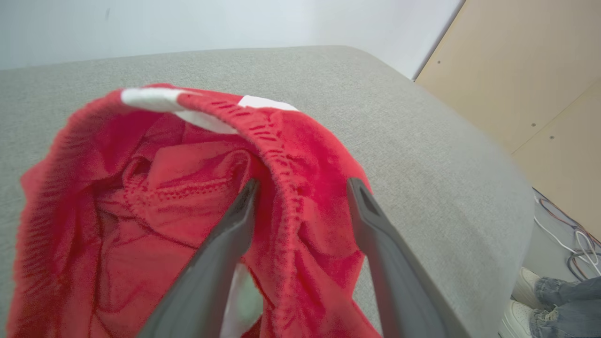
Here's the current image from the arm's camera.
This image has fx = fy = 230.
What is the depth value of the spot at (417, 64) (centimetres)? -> About 106.4 cm
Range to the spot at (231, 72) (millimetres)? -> About 281 mm
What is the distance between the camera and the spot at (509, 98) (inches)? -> About 33.2 in
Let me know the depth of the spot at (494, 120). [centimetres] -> About 92.1 cm
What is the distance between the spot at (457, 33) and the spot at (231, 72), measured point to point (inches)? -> About 44.5 in
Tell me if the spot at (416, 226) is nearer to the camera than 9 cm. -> No
